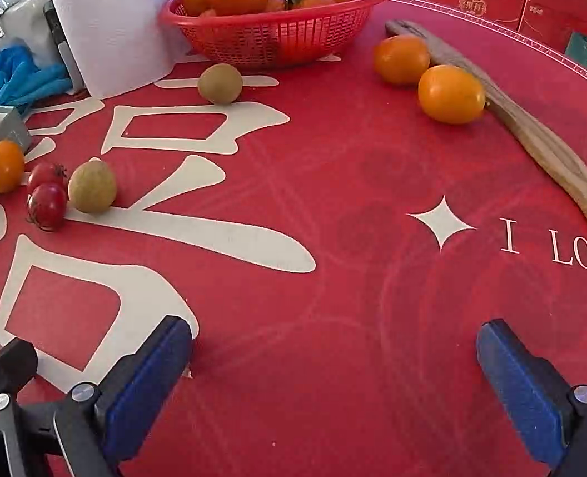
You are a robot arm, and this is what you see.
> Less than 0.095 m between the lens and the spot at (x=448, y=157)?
No
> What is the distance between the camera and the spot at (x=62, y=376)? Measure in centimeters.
About 11.1 cm from the camera.
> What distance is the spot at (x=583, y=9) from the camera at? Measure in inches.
Roughly 27.1 in.
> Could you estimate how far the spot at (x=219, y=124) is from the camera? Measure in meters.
Depth: 0.184 m.
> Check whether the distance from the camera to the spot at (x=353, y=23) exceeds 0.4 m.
No
